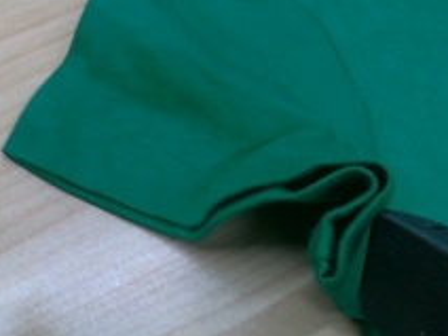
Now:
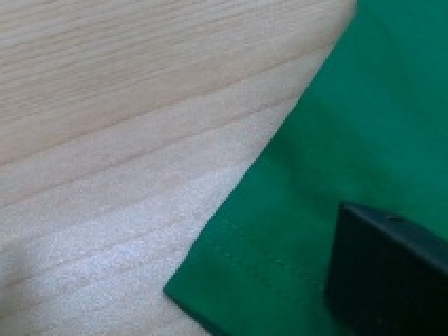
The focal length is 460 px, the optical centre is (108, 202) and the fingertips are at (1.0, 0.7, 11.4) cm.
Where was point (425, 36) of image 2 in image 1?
out of view
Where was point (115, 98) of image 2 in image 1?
out of view
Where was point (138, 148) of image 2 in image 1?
out of view
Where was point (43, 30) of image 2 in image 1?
out of view
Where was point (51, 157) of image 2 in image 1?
out of view
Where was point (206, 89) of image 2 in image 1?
[36, 24]
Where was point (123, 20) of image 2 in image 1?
out of view
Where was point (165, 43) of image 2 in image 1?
out of view
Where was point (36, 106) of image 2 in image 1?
out of view
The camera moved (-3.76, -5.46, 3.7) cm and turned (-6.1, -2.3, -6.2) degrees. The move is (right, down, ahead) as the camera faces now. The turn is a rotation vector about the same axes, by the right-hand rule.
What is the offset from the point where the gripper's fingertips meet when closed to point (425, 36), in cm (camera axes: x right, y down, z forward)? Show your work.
In image 1: out of view, so can't triangulate
Depth ≈ 12.1 cm
Right of the camera = (x - centre x) × depth / focal length = (425 - 108) × 12.1 / 460 = 8.3 cm
Down from the camera = (y - centre y) × depth / focal length = (36 - 202) × 12.1 / 460 = -4.4 cm
Offset = (right, down, depth) - fingertips = (8.3, -4.4, 12.1) - (1.0, 0.7, 11.4) = (7.3, -5.1, 0.7) cm
If I closed now, would that point be between the fingertips? no
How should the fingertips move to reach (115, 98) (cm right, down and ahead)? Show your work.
In image 1: out of view, so can't triangulate
Depth ≈ 12.5 cm
Right of the camera = (x - centre x) × depth / focal length = (115 - 108) × 12.5 / 460 = 0.2 cm
Down from the camera = (y - centre y) × depth / focal length = (98 - 202) × 12.5 / 460 = -2.8 cm
Offset = (right, down, depth) - fingertips = (0.2, -2.8, 12.5) - (1.0, 0.7, 11.4) = (-0.8, -3.5, 1.1) cm
If I closed now, would that point be between the fingertips? no
